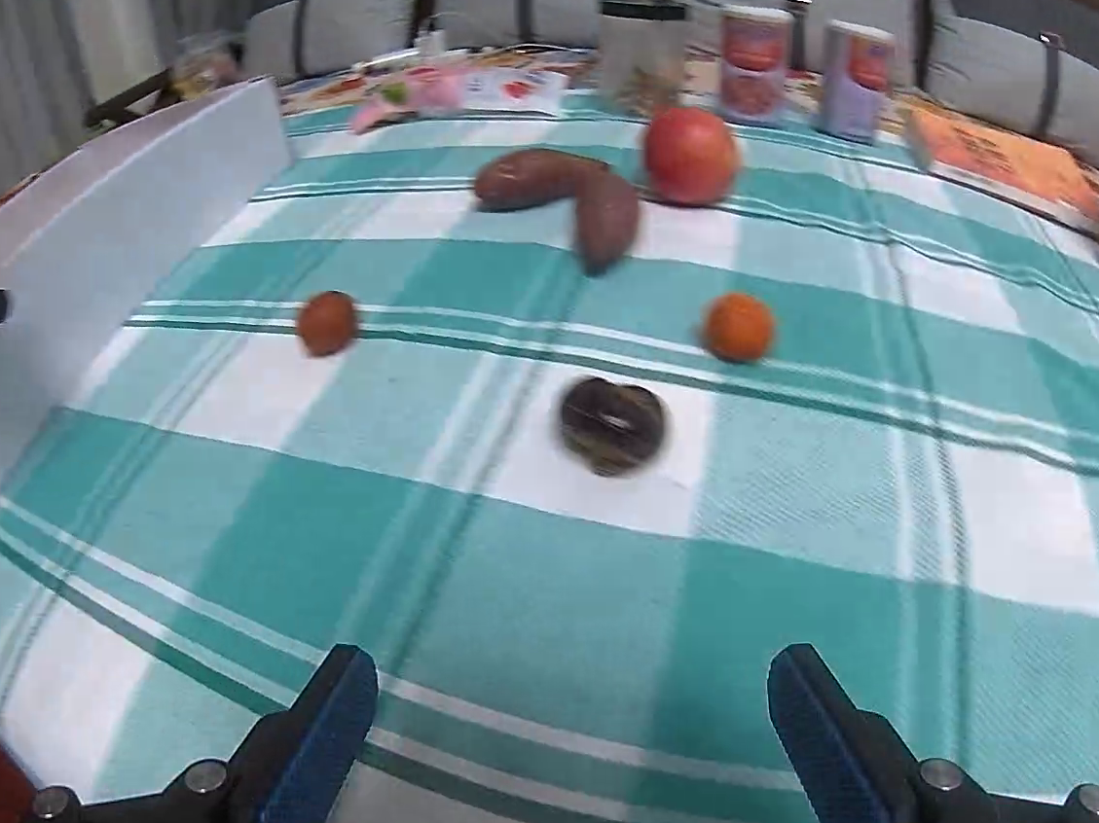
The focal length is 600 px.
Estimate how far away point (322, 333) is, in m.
0.259
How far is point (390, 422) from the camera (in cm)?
23.8
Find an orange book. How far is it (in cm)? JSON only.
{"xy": [998, 161], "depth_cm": 40.0}
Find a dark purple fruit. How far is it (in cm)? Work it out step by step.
Pixel: (612, 426)
Edge pixels: (557, 416), (664, 441)
Size in pixels = sqrt((664 - 557)^2 + (441 - 416)^2) = 110 px
Physical size: about 3.8 cm
Depth = focal length * physical size / size in pixels = 600 * 3.8 / 110 = 20.7 cm
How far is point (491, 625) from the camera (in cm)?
18.1
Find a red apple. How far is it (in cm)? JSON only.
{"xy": [690, 152], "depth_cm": 31.3}
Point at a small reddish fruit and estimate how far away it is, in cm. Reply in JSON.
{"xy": [326, 321], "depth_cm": 25.8}
